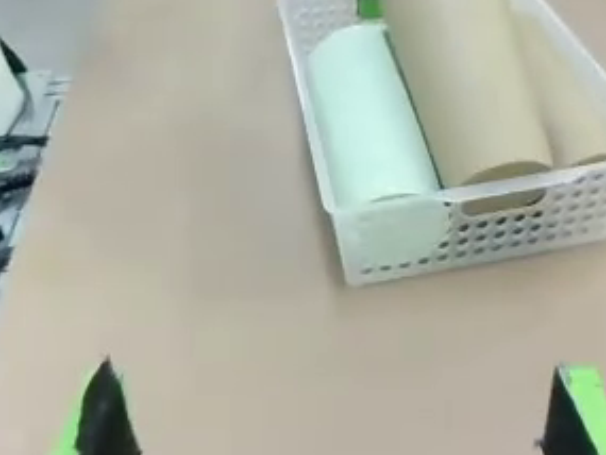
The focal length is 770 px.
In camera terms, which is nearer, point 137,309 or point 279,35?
point 137,309

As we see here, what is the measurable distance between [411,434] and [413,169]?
0.15 metres

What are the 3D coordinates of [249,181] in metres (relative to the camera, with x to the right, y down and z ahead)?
(-0.039, -0.033, 0.563)

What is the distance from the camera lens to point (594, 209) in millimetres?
452

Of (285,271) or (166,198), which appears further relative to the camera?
(166,198)

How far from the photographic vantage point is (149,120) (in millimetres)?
640

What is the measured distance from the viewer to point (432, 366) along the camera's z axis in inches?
16.59

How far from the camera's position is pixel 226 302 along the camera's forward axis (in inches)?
18.60

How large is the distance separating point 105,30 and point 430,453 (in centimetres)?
59.1

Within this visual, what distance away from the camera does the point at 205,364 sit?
1.434 feet

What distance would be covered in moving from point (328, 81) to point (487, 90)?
116 millimetres

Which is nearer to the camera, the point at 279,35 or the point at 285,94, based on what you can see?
the point at 285,94

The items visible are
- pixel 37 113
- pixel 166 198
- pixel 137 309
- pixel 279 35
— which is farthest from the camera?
pixel 37 113

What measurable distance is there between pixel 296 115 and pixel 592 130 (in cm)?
25.0

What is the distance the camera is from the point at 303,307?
46.4 centimetres

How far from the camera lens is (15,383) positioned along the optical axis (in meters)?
0.43

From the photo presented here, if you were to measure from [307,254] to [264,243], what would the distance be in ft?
0.10

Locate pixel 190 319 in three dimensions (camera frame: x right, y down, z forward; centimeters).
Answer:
(-6.9, 5.7, 46.6)

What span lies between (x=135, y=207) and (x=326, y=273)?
159 mm

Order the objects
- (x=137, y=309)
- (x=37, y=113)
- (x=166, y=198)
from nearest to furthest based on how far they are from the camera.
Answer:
(x=137, y=309)
(x=166, y=198)
(x=37, y=113)

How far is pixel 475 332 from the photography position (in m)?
0.43

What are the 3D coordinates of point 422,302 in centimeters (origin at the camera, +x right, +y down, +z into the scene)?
(7.1, 4.6, 45.7)

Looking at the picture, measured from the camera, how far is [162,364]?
1.445 feet
